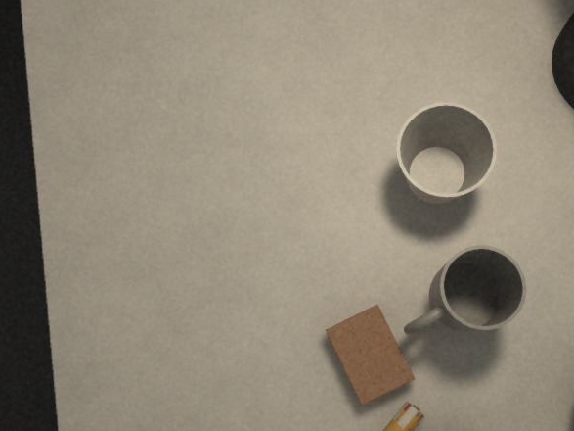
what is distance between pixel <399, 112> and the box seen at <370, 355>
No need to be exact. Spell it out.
Two hundred forty-eight millimetres
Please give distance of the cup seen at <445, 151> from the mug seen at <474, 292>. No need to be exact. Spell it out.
One hundred forty-three millimetres
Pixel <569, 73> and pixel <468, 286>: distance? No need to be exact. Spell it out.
Two hundred twenty-six millimetres
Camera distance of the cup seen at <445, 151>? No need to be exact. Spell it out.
Six hundred seventy-one millimetres
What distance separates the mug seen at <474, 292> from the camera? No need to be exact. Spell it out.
Six hundred forty-two millimetres
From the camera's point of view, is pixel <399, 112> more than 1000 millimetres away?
No
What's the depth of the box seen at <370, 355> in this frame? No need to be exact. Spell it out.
Six hundred eighteen millimetres
